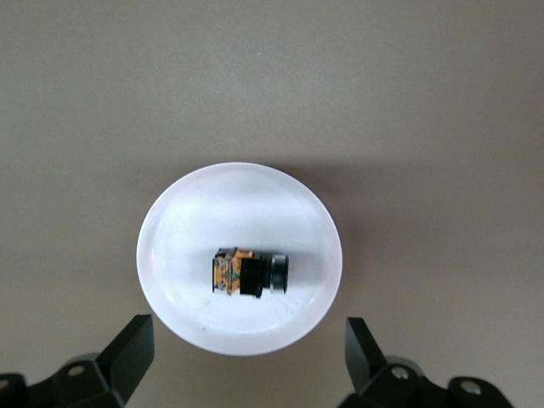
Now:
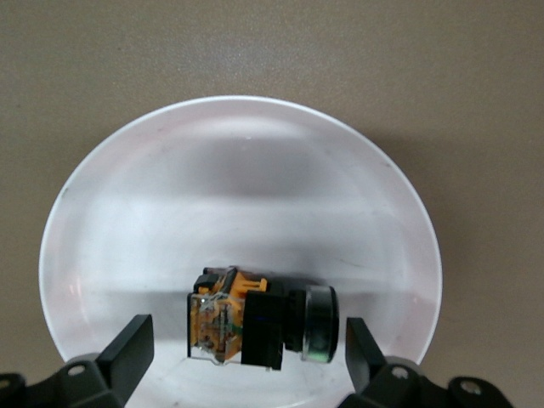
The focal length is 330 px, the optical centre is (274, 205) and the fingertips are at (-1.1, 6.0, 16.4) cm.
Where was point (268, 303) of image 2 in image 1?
[253, 263]
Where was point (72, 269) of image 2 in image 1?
[152, 248]
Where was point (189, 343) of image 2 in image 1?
[214, 283]
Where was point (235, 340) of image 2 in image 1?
[236, 282]
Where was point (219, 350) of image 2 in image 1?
[229, 288]
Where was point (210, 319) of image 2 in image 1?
[223, 271]
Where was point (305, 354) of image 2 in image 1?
[272, 289]
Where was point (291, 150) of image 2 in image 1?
[263, 185]
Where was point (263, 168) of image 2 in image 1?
[249, 194]
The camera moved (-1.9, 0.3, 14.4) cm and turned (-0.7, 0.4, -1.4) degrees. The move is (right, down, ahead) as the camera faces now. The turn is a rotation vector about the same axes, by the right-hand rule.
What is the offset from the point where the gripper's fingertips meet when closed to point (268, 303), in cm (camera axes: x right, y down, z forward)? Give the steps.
In image 1: (253, 263)
Lens distortion: small
Without the rotation = (253, 263) rotated by (0.7, -0.4, 1.4) degrees = (249, 258)
Parallax in y = 258 - 303 = -45 px
Pixels from centre = 258 - 205 = 53 px
Depth = (focal length * move down - pixels from centre * move ahead) / parallax = (330 * 0.3 - 53 * 14.4) / (-45) = (99 - 763.2) / (-45) = -664.2 / (-45) = 14.8 cm
Right of the camera = (x - centre x) * depth / focal length = (268 - 274) * 14.8 / 330 = -0.3 cm
Down from the camera = (y - centre y) * depth / focal length = (303 - 205) * 14.8 / 330 = 4.4 cm
From the fingertips = (right, down, depth) - fingertips = (-0.3, 4.4, 14.8) - (-1.1, 6.0, 16.4) = (0.8, -1.6, -1.6) cm
Would the fingertips close on that exact spot? maybe
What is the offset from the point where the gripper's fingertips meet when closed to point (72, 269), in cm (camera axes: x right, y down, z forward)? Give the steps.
In image 1: (152, 248)
Lens distortion: small
Without the rotation = (152, 248) rotated by (0.7, -0.4, 1.4) degrees = (149, 241)
Parallax in x = 149 - 72 = 77 px
Pixels from centre = 149 - 274 = -125 px
Depth = (focal length * move right - pixels from centre * move ahead) / parallax = (330 * (-1.9) - (-125) * 14.4) / 77 = (-627 - (-1800)) / 77 = 1173 / 77 = 15.2 cm
Right of the camera = (x - centre x) * depth / focal length = (72 - 274) * 15.2 / 330 = -9.3 cm
Down from the camera = (y - centre y) * depth / focal length = (269 - 205) * 15.2 / 330 = 2.9 cm
From the fingertips = (right, down, depth) - fingertips = (-9.3, 2.9, 15.2) - (-1.1, 6.0, 16.4) = (-8.2, -3.1, -1.2) cm
Would the fingertips close on that exact spot? no
